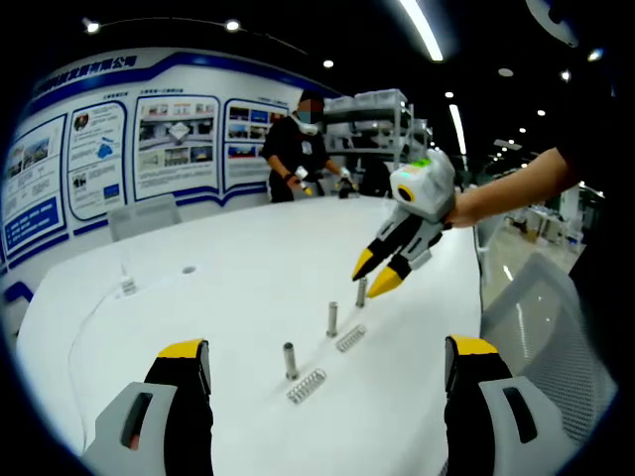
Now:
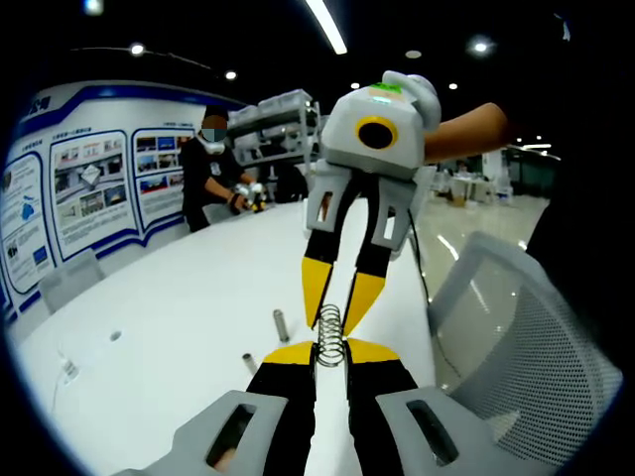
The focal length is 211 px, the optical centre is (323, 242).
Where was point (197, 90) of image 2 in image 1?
[294, 73]
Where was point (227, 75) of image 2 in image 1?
[324, 63]
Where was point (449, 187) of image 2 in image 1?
[525, 219]
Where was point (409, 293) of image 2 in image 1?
[469, 297]
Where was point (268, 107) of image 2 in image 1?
[364, 101]
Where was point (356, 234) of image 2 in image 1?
hidden
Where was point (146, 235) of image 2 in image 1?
[226, 196]
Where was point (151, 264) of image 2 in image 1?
[233, 220]
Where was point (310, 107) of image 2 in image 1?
[404, 108]
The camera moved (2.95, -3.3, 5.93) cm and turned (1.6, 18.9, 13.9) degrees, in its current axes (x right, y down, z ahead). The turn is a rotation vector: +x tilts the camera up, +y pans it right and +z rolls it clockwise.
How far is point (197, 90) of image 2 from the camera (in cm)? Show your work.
Same point in image 1: (294, 73)
Lens distortion: too large to triangulate
Depth by eye: about 192.0 cm
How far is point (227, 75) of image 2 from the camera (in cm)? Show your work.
Same point in image 1: (324, 63)
Lens distortion: too large to triangulate
Depth by eye: about 190.4 cm
